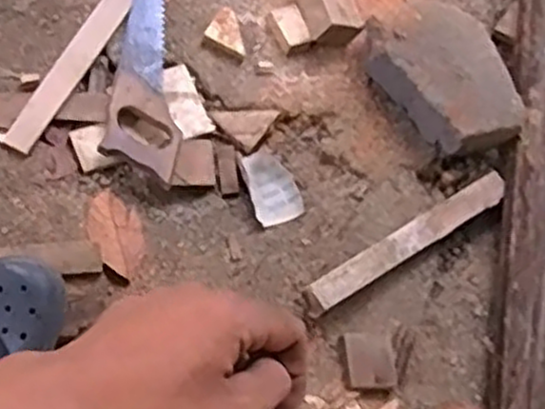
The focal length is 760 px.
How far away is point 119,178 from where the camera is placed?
3.023 feet

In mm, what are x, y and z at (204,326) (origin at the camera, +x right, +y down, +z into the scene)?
(-30, 53, 330)

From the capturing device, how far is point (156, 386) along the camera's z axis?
1.018 ft

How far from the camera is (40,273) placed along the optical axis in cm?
72.1

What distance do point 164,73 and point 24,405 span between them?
0.73m

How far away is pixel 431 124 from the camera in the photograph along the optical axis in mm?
1021

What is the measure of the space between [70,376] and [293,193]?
670 millimetres

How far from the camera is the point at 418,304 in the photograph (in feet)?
3.06

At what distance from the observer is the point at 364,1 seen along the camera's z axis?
1.07 metres

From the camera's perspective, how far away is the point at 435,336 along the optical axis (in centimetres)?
92.0

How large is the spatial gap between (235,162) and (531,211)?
34.9 cm

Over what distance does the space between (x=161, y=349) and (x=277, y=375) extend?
6.1 centimetres

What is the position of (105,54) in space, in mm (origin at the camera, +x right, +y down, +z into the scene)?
(-218, -196, 965)

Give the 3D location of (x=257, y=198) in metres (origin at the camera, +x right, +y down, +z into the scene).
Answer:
(-0.022, -0.007, 0.950)

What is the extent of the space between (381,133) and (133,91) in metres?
0.32

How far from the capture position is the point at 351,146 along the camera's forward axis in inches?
39.48

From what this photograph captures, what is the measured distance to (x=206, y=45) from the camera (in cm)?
100.5

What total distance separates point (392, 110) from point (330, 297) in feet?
0.99
